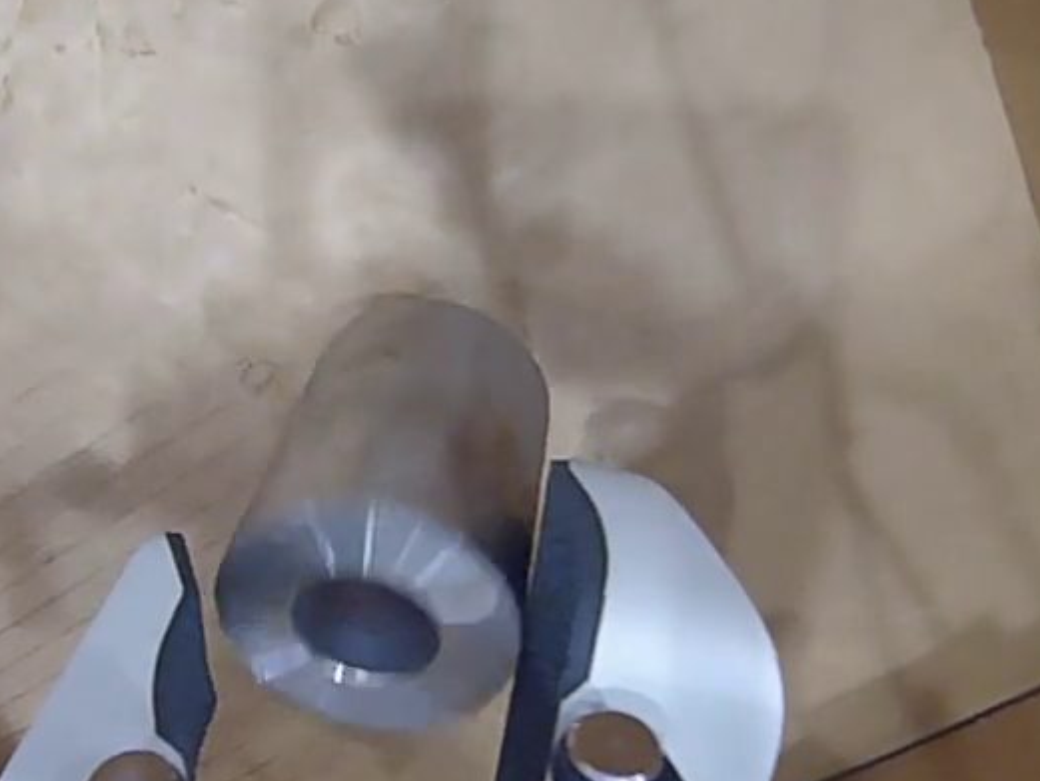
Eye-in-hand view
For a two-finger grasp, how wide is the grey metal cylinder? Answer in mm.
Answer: Best guess: 34 mm.
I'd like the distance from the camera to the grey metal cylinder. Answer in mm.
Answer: Depth: 111 mm.
